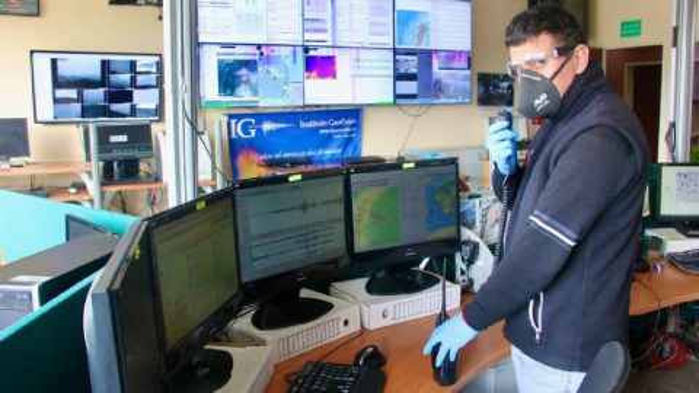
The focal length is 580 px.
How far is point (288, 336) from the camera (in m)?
1.724
